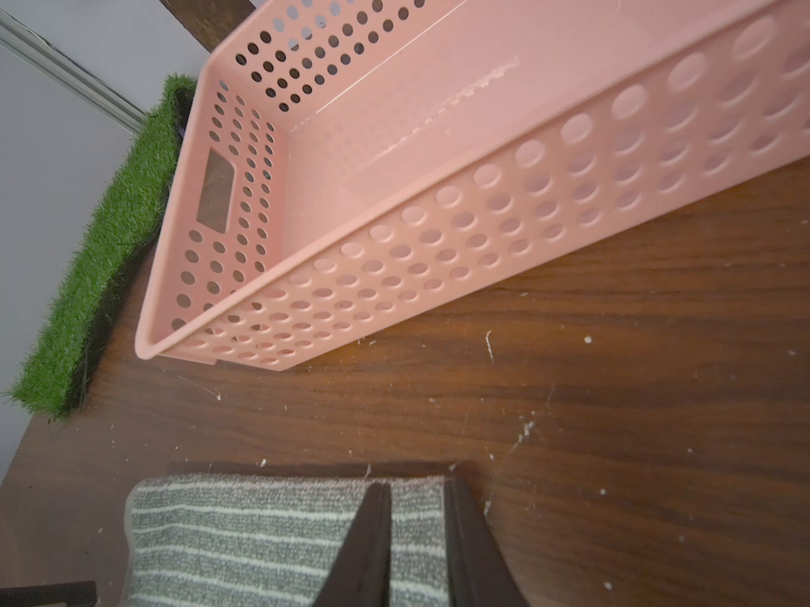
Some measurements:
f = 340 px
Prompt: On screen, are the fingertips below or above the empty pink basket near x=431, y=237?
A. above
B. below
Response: B

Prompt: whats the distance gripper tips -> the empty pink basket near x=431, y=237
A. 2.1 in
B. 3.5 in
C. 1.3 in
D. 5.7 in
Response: B

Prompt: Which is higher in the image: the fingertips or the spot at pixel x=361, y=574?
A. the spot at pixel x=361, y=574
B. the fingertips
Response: B

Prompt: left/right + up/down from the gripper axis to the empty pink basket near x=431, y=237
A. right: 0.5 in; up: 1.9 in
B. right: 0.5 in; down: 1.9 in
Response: A

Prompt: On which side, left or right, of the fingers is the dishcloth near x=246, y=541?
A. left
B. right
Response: A

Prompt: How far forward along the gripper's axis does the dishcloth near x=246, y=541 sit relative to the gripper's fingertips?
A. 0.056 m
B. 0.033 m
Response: A

